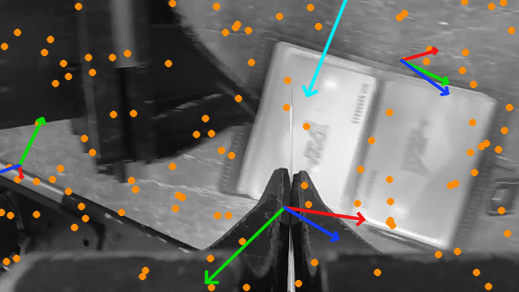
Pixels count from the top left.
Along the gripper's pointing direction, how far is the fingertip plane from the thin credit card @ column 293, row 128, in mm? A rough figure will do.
roughly 80 mm

